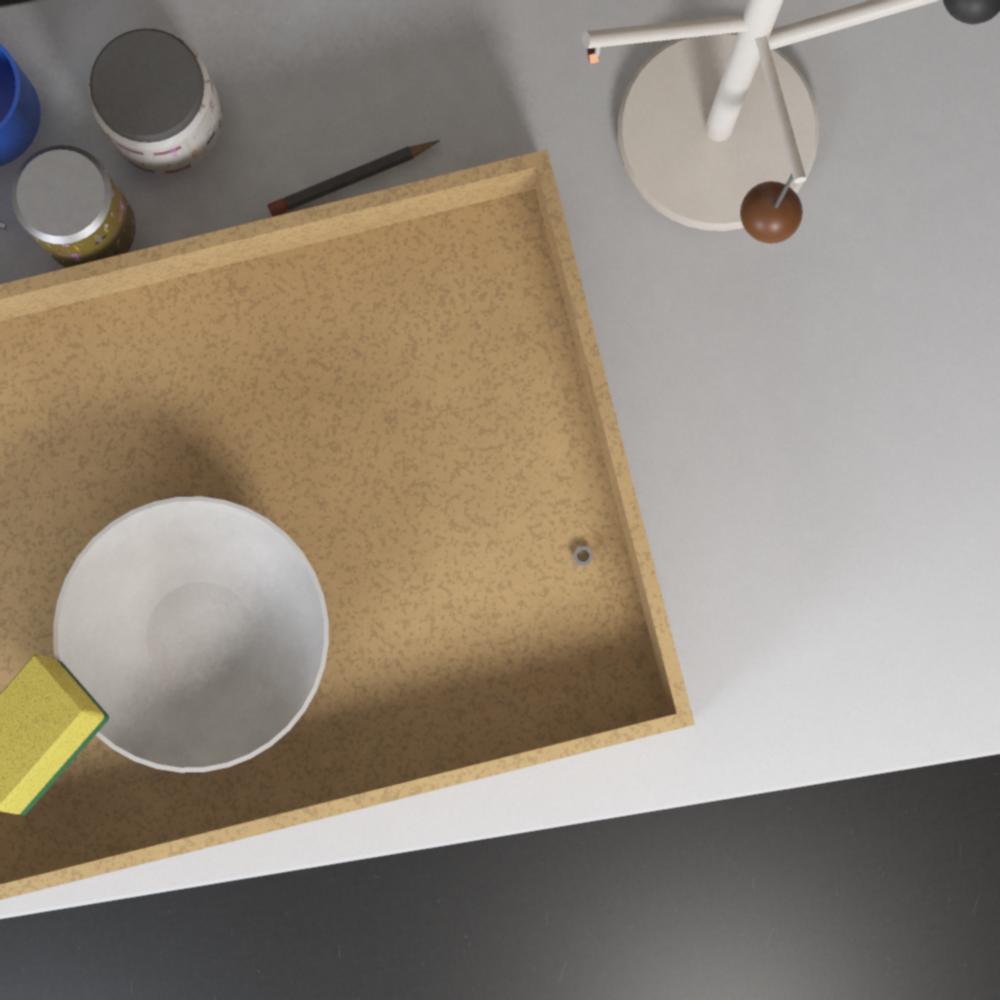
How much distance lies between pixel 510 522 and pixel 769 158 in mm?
313

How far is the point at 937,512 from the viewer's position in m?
1.811

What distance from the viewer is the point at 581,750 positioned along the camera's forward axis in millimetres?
1722

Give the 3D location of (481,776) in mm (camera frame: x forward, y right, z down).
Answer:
(1721, -12, 183)

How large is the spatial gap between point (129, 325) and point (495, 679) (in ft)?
1.169

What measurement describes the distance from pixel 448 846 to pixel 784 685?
664mm

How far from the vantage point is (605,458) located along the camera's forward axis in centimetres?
180.0

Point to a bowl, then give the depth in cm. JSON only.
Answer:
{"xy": [193, 632], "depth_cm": 179.7}

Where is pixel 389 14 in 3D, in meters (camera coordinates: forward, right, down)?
(1.842, -0.078, -0.344)

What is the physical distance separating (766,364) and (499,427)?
7.57 inches

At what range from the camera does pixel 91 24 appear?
1.841 metres

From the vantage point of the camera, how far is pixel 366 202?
175.4cm

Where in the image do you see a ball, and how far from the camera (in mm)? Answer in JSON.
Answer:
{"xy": [768, 216], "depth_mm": 1636}

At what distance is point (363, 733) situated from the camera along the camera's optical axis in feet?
5.889

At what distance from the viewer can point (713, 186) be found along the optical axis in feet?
5.961

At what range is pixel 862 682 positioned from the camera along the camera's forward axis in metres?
1.801
